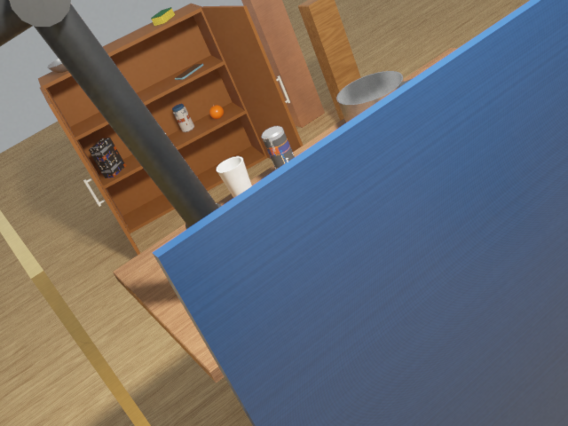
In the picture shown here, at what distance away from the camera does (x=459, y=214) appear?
3.623 feet

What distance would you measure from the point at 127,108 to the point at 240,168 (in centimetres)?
50.5

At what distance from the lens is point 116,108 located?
1100 mm

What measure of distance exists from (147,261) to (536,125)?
2.917 feet

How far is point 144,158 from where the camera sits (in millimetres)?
1153

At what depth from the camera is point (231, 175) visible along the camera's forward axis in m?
1.577

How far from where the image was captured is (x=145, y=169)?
1174 millimetres

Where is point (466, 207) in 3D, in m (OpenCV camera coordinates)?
(0.296, -0.009, 1.109)

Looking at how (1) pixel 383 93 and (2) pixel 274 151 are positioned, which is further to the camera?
(1) pixel 383 93

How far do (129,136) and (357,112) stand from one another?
0.682m

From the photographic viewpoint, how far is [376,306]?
41.73 inches

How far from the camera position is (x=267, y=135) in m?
1.570

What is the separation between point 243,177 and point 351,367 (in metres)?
0.652

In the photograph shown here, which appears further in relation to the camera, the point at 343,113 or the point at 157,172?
the point at 343,113

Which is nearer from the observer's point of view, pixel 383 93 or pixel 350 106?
pixel 350 106

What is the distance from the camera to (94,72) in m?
1.066

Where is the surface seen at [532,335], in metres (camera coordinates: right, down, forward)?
(0.470, 0.231, 1.293)
